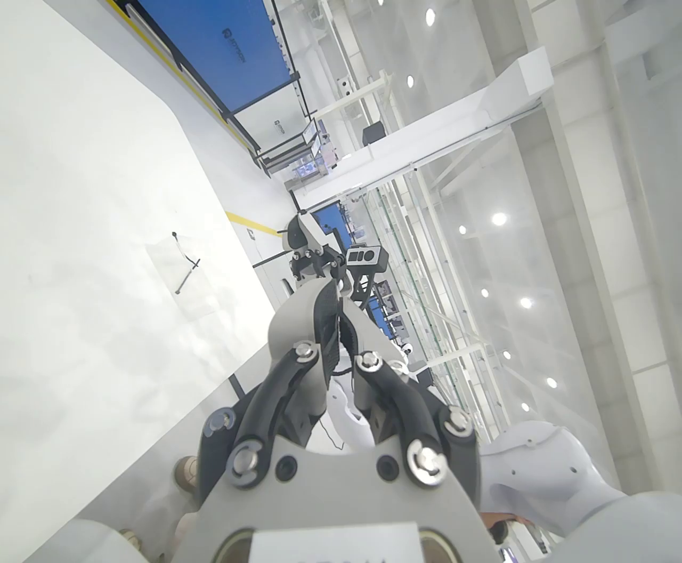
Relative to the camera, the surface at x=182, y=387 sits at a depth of 0.29 meters.
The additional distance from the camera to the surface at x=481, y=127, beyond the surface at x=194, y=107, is 0.53 meters.
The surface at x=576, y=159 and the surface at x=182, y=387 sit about 3.11 meters from each other.
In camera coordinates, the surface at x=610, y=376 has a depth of 2.56 meters.
